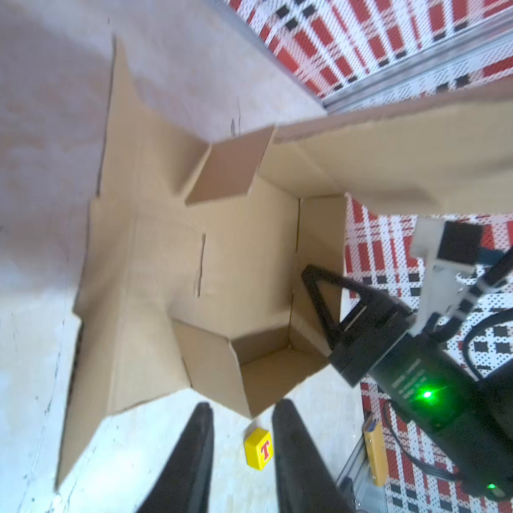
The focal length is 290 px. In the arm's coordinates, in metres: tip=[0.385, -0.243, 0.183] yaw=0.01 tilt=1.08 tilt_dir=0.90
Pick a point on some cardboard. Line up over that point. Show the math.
Cardboard: at (213, 219)
Where the gripper would land: (49, 382)
Offset right in the picture ≈ 0.052 m
Offset up in the picture ≈ 0.102 m
Picture right, in the arm's axes = (cos(yaw), sin(yaw)) = (cos(0.01), sin(0.01)) = (1.000, 0.010)
Picture up, in the arm's axes = (-sin(yaw), cos(yaw)) = (-0.010, 1.000)
Move = offset right · picture right + offset up · picture up = 0.052 · (1.000, 0.010) + 0.102 · (-0.010, 1.000) = (0.051, 0.103) m
Goal = tip + move = (0.385, -0.243) + (0.051, 0.103) = (0.436, -0.140) m
Length of the move = √(0.051² + 0.103²) = 0.115 m
Lined up before moving (within 0.02 m)? 0.115 ≥ 0.02, so no
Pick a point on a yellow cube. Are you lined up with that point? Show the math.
Yellow cube: at (259, 440)
Where the gripper would land: (49, 382)
Offset right in the picture ≈ 0.228 m
Offset up in the picture ≈ -0.076 m
Picture right, in the arm's axes = (cos(yaw), sin(yaw)) = (cos(0.01), sin(0.01)) = (1.000, 0.010)
Picture up, in the arm's axes = (-sin(yaw), cos(yaw)) = (-0.010, 1.000)
Move = offset right · picture right + offset up · picture up = 0.228 · (1.000, 0.010) + (-0.076) · (-0.010, 1.000) = (0.229, -0.074) m
Goal = tip + move = (0.385, -0.243) + (0.229, -0.074) = (0.614, -0.317) m
Length of the move = √(0.229² + (-0.074)²) = 0.241 m
Lined up (within 0.02 m)? 0.241 ≥ 0.02, so no
